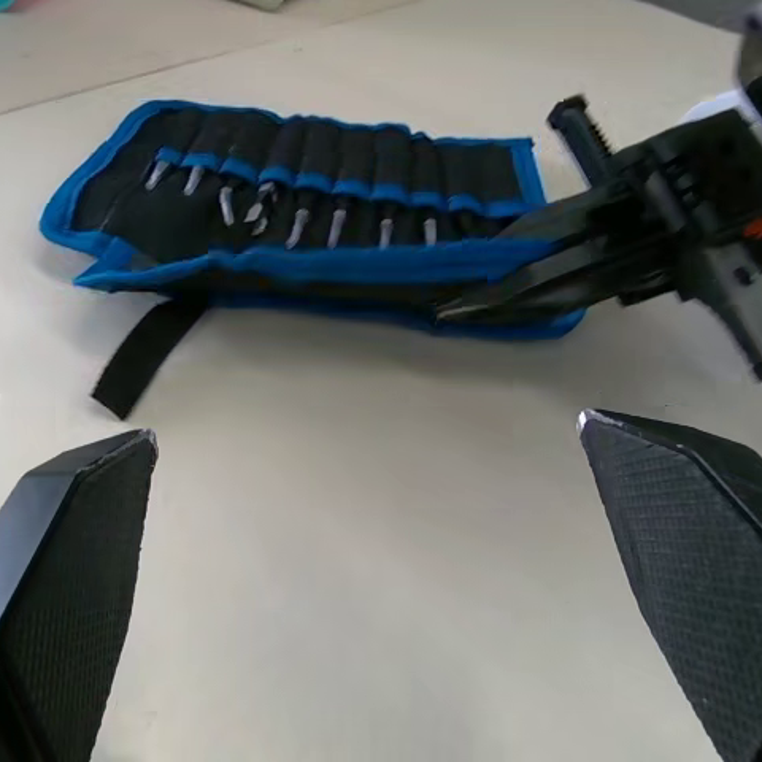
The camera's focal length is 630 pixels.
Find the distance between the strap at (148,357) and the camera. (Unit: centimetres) 20.5 centimetres from the camera.
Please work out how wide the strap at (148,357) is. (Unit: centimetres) Something like 1.5 centimetres.
